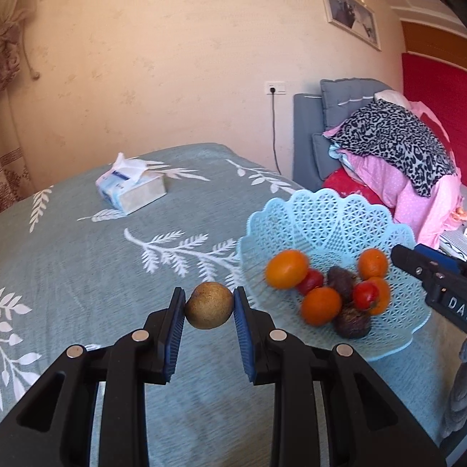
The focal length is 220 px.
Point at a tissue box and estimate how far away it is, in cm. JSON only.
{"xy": [130, 186], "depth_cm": 34.9}
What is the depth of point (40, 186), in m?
0.904
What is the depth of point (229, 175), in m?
0.446
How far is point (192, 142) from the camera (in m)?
1.170
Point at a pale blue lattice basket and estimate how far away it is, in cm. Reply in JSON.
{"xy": [329, 204], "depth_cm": 25.6}
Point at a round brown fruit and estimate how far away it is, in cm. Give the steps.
Location: (209, 305)
Edge pixels: (195, 328), (224, 285)
Apparent size = sqrt((224 - 195)^2 + (328 - 285)^2) = 52 px
Actual size ≈ 2.8 cm
Distance = focal length * actual size / apparent size = 220 * 2.8 / 52 = 11.8 cm
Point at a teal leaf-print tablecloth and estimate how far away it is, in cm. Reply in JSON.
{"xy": [67, 273], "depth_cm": 26.7}
